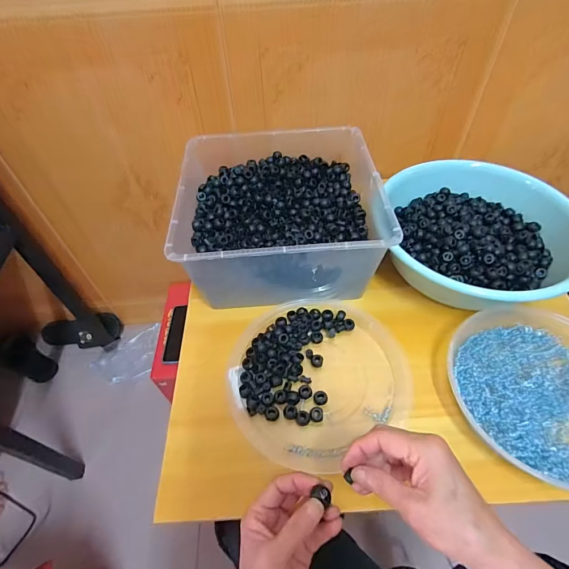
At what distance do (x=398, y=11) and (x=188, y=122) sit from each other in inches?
15.03

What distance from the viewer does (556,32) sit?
0.580 metres

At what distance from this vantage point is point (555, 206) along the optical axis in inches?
20.95

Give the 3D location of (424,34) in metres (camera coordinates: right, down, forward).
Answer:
(0.221, -0.396, 0.558)

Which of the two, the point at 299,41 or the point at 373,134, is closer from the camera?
the point at 299,41

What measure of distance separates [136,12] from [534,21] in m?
0.615

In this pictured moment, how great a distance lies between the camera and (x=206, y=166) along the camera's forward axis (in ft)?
2.057

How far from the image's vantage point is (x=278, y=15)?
53.0 cm

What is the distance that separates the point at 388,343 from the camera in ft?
1.643

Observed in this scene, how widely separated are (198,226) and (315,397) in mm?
306

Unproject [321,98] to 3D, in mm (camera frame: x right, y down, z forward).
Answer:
(65, -332, 629)

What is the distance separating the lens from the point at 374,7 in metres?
0.531

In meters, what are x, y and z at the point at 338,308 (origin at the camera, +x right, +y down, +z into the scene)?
(0.081, 0.037, 0.535)

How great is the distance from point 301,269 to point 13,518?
0.922 metres

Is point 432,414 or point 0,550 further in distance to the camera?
point 0,550

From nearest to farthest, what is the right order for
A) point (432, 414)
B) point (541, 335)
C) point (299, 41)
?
point (432, 414), point (541, 335), point (299, 41)

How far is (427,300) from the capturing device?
20.98 inches

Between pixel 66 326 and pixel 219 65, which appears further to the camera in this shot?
pixel 66 326

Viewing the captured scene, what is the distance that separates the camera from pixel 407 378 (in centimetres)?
46.4

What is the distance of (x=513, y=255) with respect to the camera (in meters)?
0.533

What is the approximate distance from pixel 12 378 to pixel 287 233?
38.26 inches

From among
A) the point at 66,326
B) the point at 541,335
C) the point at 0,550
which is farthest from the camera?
the point at 66,326

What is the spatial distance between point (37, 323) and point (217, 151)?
828 millimetres
